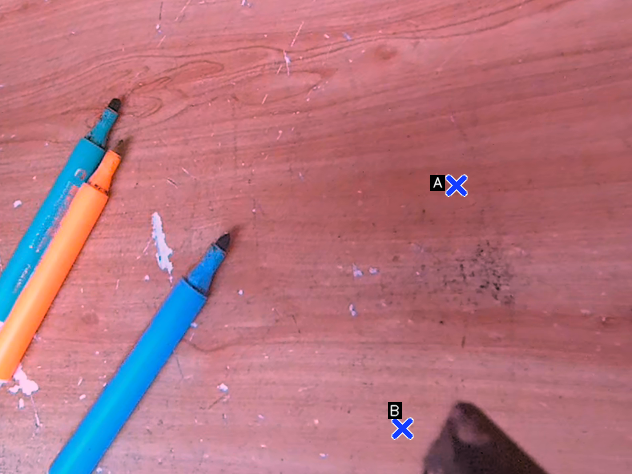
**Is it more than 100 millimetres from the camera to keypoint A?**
yep

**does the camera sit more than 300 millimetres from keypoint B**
nope

